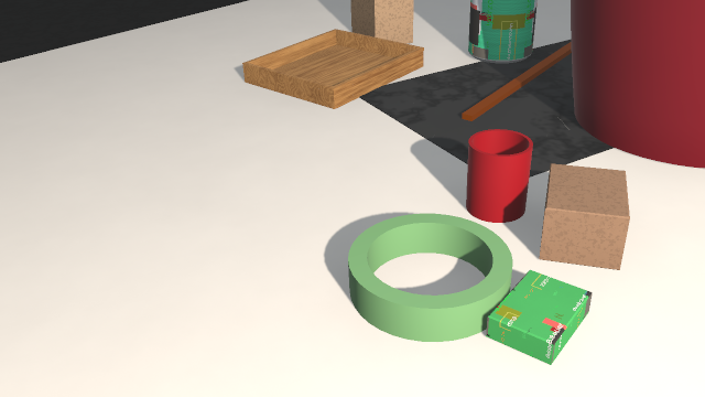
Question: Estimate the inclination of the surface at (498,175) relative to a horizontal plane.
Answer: approx. 89°

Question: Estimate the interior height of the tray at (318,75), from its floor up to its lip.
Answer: approx. 1.8 centimetres

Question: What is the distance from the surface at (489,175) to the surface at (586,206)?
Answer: approx. 7.1 centimetres

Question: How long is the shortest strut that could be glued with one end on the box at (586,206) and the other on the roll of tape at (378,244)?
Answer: approx. 2.9 centimetres

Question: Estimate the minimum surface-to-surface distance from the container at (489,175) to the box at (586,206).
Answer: approx. 1.3 centimetres

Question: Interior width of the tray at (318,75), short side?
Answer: approx. 12.6 centimetres

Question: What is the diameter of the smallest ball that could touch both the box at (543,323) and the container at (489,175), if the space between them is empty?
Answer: approx. 7.7 centimetres

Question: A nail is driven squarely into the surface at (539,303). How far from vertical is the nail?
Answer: approx. 0°

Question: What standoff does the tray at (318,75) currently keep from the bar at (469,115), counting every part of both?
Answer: approx. 11.2 centimetres

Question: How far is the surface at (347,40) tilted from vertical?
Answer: approx. 1°

